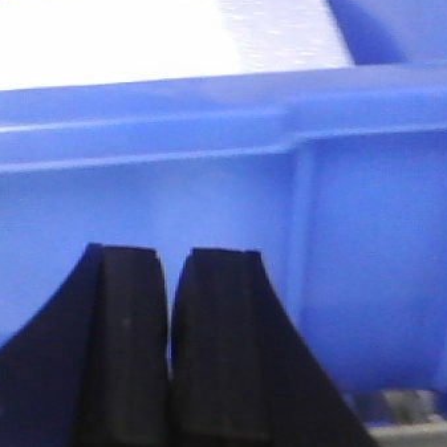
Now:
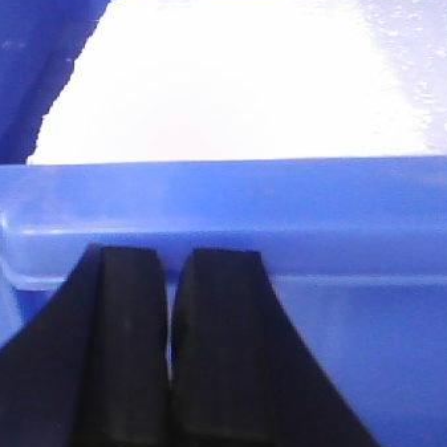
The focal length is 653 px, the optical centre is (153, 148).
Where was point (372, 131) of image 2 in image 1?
hidden
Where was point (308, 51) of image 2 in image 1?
[167, 34]
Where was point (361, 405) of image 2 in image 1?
hidden
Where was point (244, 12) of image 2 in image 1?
[117, 3]
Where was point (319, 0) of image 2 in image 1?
out of view
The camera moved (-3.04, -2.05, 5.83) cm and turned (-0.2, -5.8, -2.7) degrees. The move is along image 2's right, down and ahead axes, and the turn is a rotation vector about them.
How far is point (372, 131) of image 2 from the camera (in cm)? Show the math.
Same point in image 1: hidden, so can't triangulate
Depth ≈ 29.7 cm
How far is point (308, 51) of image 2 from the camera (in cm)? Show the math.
Same point in image 1: (167, 34)
Lens distortion: small
With the camera's turn undone = (167, 34) rotated by (0.2, 5.8, 2.7) degrees = (239, 33)
Parallax in x = 239 − 308 = -69 px
Pixels from centre = 239 − 153 = 86 px
Depth = (focal length × move right − pixels from centre × move ahead) / parallax = (653 × (-3.04) − 86 × 5.83) / (-69) = (-1985.12 − 501.38) / (-69) = -2486.5 / (-69) = 36.0 cm
